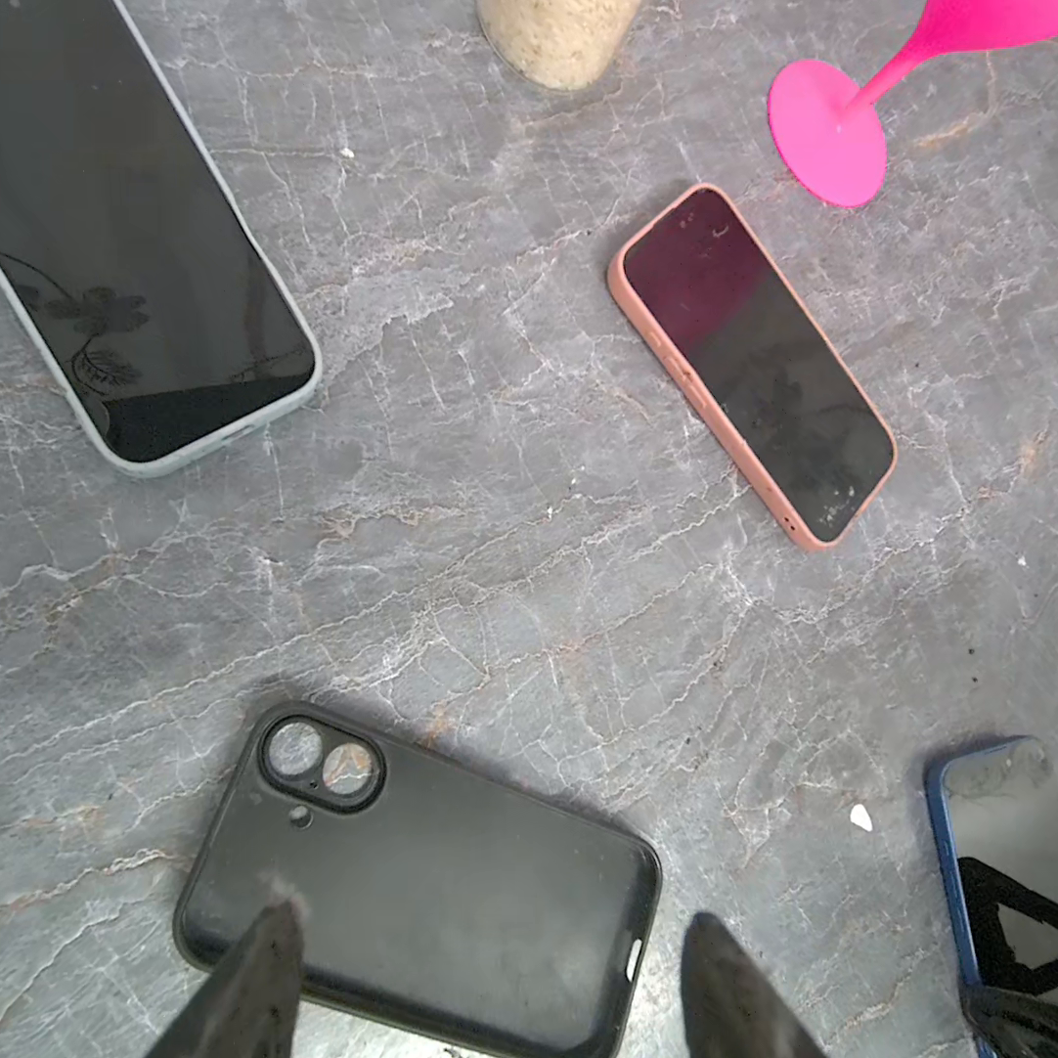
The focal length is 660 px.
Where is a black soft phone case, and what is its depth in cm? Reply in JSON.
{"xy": [473, 901], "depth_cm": 21.9}
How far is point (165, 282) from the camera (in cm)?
20.7
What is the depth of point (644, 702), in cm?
25.2
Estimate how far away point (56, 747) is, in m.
0.19
